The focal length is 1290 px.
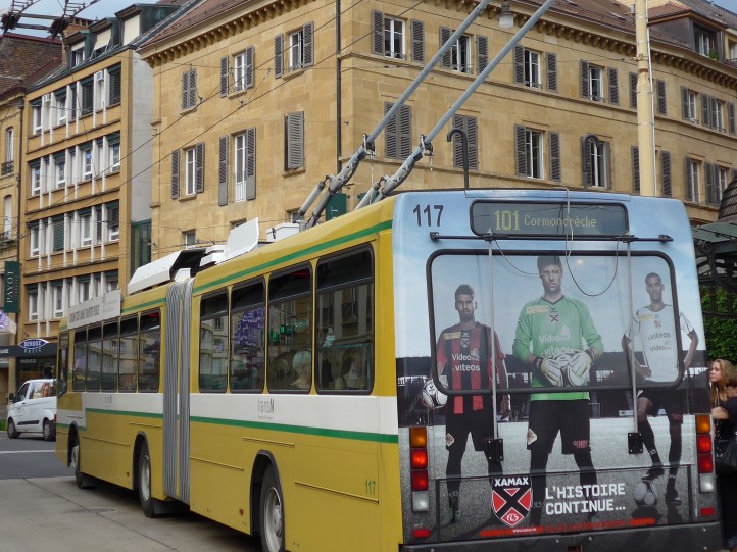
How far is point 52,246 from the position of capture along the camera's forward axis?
5789cm

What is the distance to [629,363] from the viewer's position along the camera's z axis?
8.94m

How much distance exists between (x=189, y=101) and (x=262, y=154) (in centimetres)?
626

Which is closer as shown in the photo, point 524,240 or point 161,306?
point 524,240

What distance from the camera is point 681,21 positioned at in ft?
166

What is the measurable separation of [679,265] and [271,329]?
3703mm

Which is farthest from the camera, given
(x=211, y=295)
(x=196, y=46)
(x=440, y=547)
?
(x=196, y=46)

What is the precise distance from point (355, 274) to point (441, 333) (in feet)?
3.14

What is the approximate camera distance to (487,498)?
8.49m

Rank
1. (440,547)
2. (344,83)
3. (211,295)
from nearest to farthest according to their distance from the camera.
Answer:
(440,547) < (211,295) < (344,83)

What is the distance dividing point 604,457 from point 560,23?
1482 inches

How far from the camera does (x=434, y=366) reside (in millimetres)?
8500

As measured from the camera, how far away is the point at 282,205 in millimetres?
40552

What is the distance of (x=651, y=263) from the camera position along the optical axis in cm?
919

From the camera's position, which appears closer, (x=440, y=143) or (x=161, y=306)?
(x=161, y=306)

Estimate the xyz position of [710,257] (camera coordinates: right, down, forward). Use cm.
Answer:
(438, -23, 1639)

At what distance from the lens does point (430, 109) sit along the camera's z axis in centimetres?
4046

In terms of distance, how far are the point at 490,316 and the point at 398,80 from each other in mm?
31499

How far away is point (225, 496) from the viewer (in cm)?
1254

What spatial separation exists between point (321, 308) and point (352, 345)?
770 millimetres

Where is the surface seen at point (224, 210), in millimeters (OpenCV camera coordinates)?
(-4886, -2218, 43783)

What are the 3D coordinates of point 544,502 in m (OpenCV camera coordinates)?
(1.17, 1.50, 8.58)

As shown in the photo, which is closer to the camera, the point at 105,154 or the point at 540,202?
the point at 540,202
